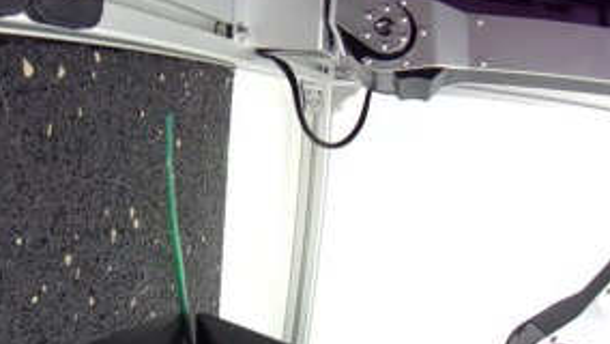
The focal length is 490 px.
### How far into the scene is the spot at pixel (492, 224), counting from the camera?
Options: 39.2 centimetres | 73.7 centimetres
73.7 centimetres

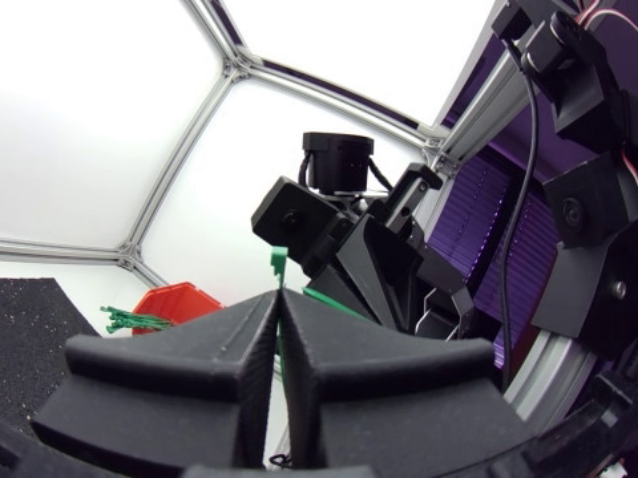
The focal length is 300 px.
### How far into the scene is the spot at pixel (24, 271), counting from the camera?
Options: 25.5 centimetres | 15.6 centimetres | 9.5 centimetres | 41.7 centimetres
41.7 centimetres

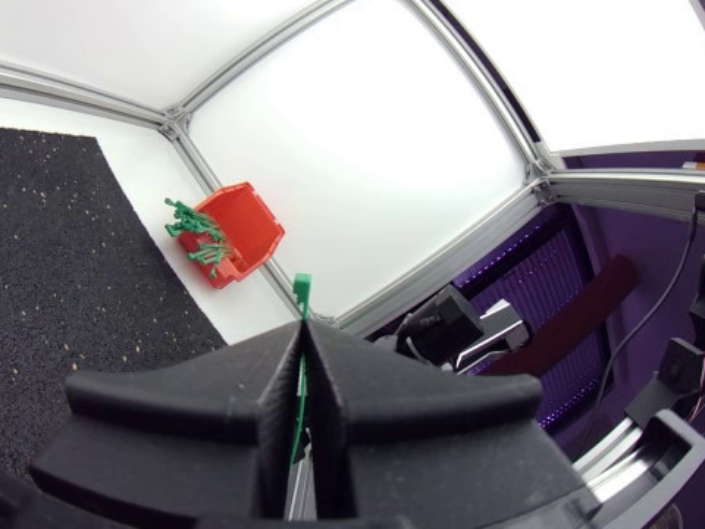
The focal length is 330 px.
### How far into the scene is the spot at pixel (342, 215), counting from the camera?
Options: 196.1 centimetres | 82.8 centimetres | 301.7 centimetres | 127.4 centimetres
82.8 centimetres

